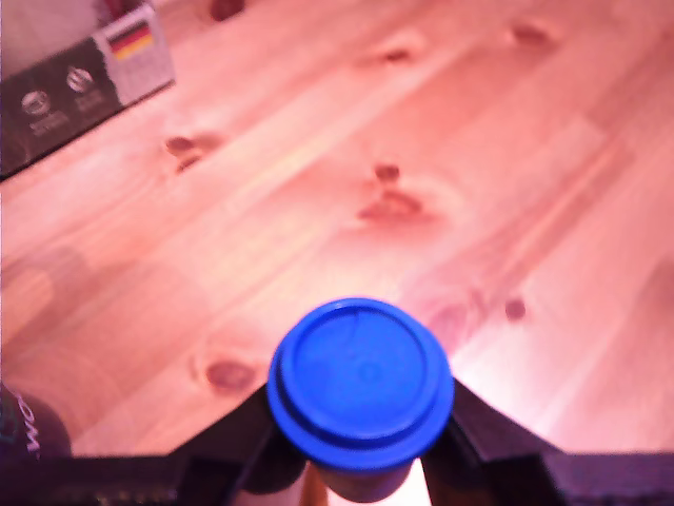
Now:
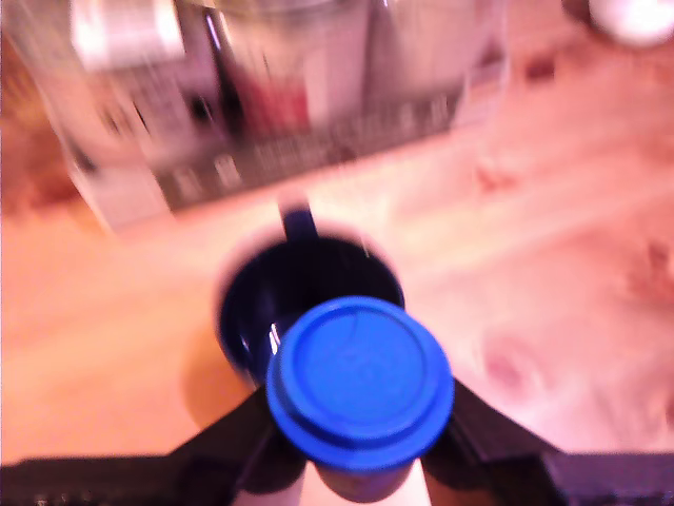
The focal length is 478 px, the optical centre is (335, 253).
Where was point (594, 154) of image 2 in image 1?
[302, 84]
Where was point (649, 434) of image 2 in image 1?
hidden
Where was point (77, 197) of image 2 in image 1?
out of view
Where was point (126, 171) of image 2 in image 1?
out of view
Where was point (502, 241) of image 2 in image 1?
[212, 219]
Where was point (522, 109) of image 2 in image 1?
[214, 55]
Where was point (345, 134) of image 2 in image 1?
out of view
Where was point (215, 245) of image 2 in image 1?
out of view
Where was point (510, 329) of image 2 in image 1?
[234, 323]
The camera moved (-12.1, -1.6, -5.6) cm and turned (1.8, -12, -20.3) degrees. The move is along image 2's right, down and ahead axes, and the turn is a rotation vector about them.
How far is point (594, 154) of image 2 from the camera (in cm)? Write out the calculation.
Match in image 1: (302, 84)
Lens distortion: small
Corrected for the turn = (302, 84) rotated by (-1.8, 12, 20.3) degrees = (459, 114)
Shift in x = 459 - 594 = -135 px
Pixels from centre = 459 - 335 = 124 px
Depth = (focal length · move right - pixels from centre · move ahead) / shift = (478 · (-12.1) - 124 · (-5.6)) / (-135) = (-5783.8 - (-694.4)) / (-135) = -5089.4 / (-135) = 37.7 cm
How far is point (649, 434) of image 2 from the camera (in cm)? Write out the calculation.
Match in image 1: hidden, so can't triangulate
Depth ≈ 27.1 cm
